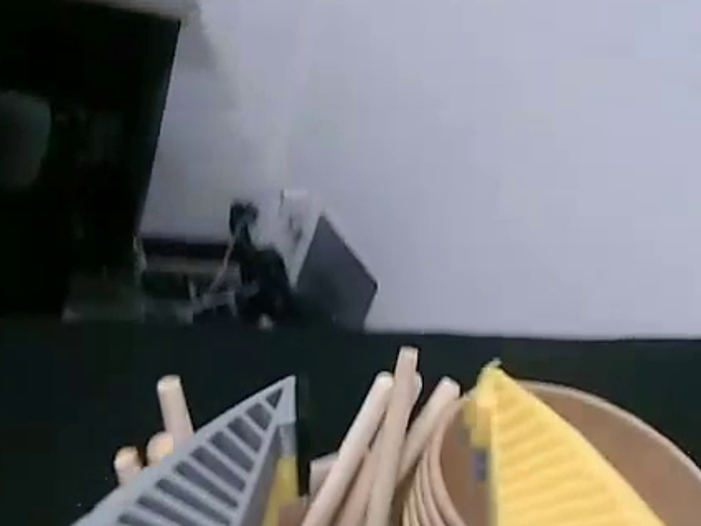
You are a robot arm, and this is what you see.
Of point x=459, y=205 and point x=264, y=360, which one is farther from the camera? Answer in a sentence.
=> Point x=459, y=205 sits farther back.
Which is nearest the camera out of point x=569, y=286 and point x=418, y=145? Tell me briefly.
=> Point x=569, y=286, by the look of it.
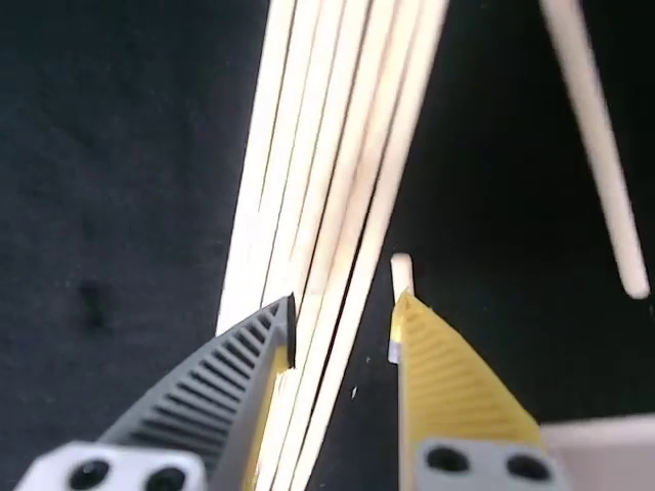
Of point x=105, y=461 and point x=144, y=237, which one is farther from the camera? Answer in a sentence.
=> Point x=144, y=237 sits farther back.
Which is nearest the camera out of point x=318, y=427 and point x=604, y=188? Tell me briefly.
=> Point x=604, y=188, by the look of it.
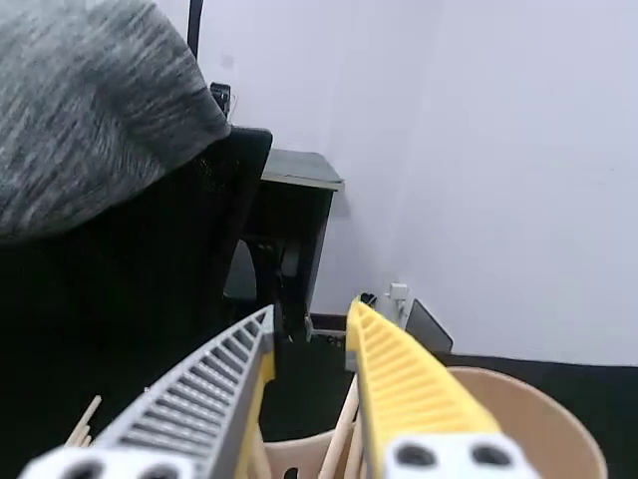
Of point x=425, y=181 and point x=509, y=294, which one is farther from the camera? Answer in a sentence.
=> Point x=425, y=181 sits farther back.
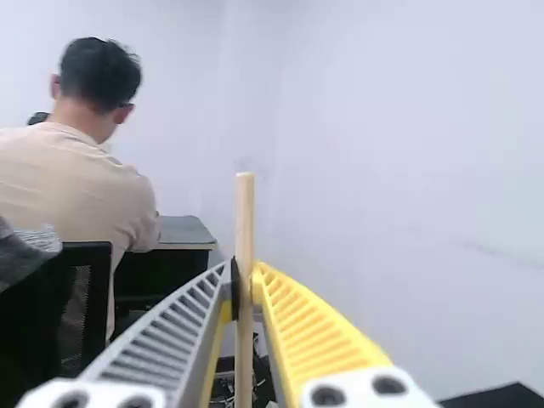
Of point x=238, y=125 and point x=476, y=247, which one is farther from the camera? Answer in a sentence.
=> Point x=238, y=125 sits farther back.
